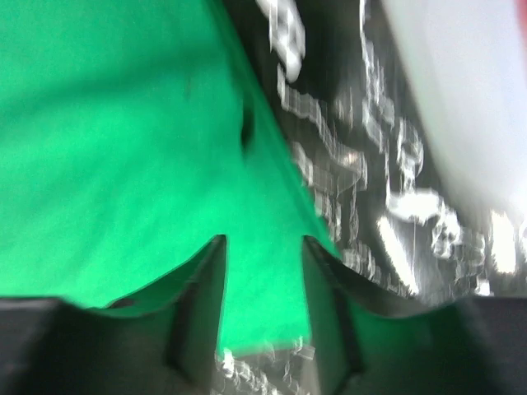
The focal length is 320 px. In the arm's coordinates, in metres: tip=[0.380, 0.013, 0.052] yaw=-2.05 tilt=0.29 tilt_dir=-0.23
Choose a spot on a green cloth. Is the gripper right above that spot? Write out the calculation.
Green cloth: pixel (125, 166)
Going straight down, the gripper lands at: (268, 193)
Error right in the picture ≈ -0.079 m
Error up in the picture ≈ 0.017 m
Picture right, in the arm's axes = (cos(yaw), sin(yaw)) = (cos(-2.05), sin(-2.05)) = (-0.461, -0.887)
Picture up, in the arm's axes = (-sin(yaw), cos(yaw)) = (0.887, -0.461)
Move = error right * picture right + error up * picture up = -0.079 * (-0.461, -0.887) + 0.017 * (0.887, -0.461) = (0.051, 0.062) m
Goal = tip + move = (0.380, 0.013) + (0.051, 0.062) = (0.431, 0.075) m
Length of the move = sqrt(0.051^2 + 0.062^2) = 0.080 m
Lined up (within 0.02 m)? 0.080 >= 0.02, so no
